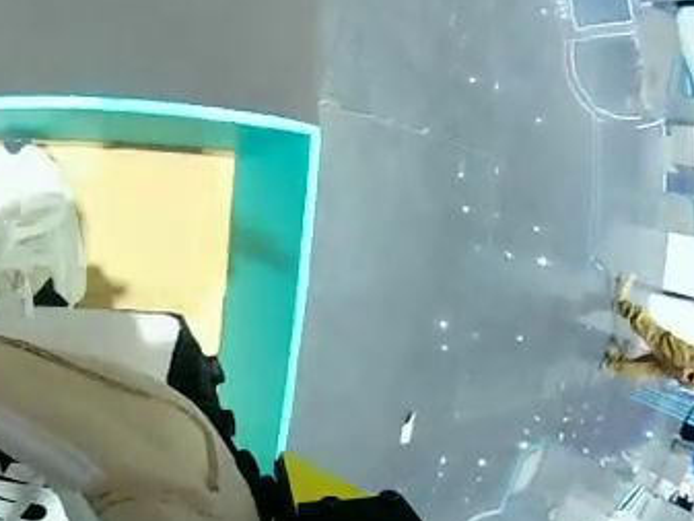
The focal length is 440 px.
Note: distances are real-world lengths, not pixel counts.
How distant is point (402, 377) from point (456, 474)?

The real-world distance between point (456, 474) and point (402, 377) is approximately 29.3 cm.

Work out how far point (231, 161) is from the camera's viewpoint.

In camera coordinates, point (231, 161) has a depth of 41.2 cm.

Say whether point (402, 377) is located less than 30 cm from the camera that shot this.

no

